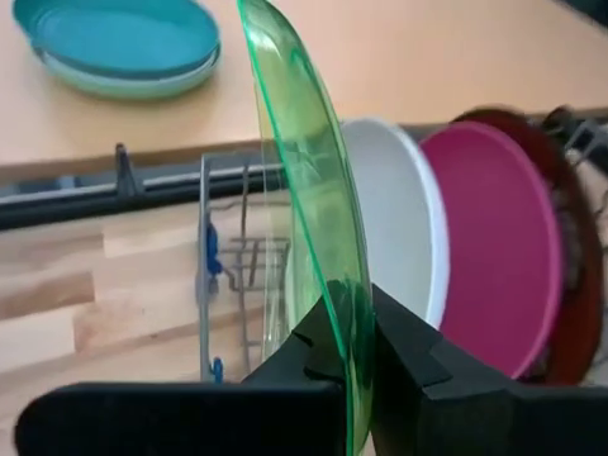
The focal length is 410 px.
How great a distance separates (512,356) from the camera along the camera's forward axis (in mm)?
229

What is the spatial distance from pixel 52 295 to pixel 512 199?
37.0 cm

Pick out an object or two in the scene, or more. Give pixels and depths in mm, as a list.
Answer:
- white plate (404,241): 231 mm
- magenta plate (498,253): 249 mm
- lime-green saucer (302,165): 89 mm

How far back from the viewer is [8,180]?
17.47 inches

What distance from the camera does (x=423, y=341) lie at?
0.230 ft

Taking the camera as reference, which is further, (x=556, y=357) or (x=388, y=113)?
(x=388, y=113)

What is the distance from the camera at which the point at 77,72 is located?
1.678 ft

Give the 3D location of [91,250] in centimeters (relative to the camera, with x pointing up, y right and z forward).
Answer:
(-2.1, -20.4, 39.2)

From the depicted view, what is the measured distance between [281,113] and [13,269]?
377 millimetres

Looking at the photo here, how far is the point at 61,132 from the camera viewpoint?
484mm

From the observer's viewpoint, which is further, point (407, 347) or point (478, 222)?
point (478, 222)

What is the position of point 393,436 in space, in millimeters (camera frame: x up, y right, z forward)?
(-36, 16, 71)

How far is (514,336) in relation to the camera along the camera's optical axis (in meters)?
0.23

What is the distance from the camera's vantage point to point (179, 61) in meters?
0.58

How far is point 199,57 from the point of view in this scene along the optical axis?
57.7 cm

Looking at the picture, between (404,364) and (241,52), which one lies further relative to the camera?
(241,52)

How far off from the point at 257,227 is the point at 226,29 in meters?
0.45

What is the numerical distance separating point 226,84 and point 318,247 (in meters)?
0.59
